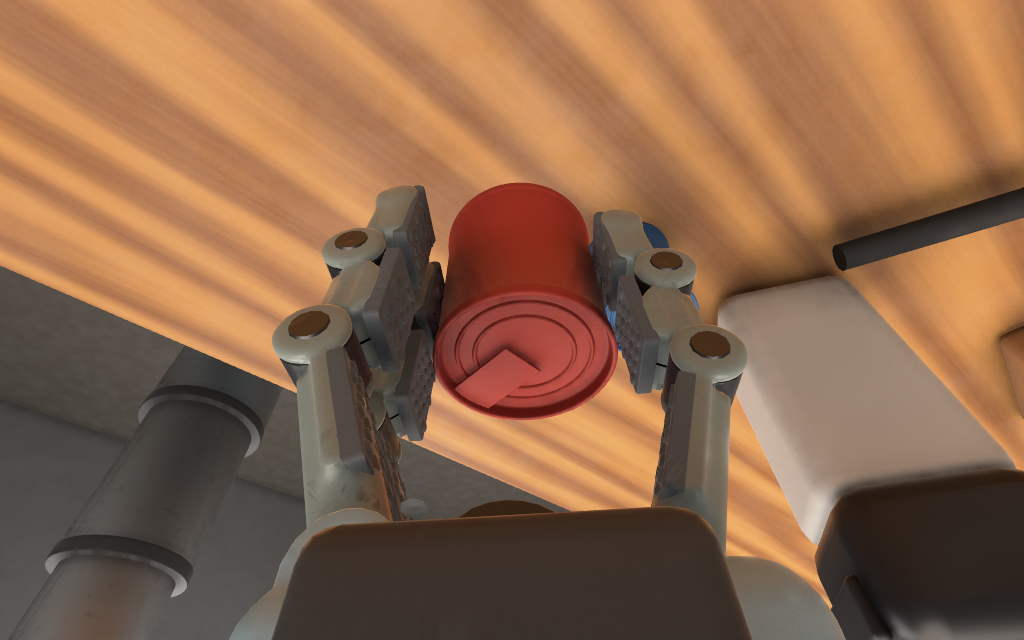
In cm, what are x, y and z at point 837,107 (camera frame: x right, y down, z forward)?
(16.4, -10.7, 24.4)

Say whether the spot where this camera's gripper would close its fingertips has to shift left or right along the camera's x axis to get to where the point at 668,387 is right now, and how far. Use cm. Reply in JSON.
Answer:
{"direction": "right", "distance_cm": 3.3}

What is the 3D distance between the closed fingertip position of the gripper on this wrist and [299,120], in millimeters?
167

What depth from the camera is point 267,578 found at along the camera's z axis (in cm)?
167.8

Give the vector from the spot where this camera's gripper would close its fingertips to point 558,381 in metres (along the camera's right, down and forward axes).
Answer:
(0.013, 0.037, 0.001)

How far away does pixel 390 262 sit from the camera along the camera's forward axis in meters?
0.11

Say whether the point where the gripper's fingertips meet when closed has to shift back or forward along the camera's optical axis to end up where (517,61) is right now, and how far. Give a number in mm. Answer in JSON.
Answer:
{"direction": "forward", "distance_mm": 82}

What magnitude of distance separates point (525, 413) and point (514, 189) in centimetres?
7.3

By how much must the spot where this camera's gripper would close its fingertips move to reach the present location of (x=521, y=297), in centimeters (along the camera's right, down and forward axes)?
(0.1, 1.3, -2.0)

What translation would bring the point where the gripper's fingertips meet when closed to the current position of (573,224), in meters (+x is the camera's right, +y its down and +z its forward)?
(0.019, -0.012, 0.012)

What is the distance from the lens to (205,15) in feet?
0.70

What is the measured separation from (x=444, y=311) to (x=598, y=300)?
0.04 m

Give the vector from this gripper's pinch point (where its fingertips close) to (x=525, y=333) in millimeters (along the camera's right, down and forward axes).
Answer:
(3, 22, -12)

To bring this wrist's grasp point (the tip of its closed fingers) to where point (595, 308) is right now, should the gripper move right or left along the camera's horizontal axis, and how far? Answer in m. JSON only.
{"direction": "right", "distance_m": 0.020}

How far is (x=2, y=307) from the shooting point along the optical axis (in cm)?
125.9

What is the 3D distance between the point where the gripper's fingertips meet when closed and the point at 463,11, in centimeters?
13.8

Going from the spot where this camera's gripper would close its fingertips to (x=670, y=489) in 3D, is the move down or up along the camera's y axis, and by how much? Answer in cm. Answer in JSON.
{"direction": "down", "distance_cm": 4.6}

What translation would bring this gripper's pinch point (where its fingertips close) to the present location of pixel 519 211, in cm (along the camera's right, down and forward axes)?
(0.1, -1.5, 0.5)

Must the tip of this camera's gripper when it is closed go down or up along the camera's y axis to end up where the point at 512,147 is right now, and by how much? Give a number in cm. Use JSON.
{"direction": "up", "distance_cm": 7.2}
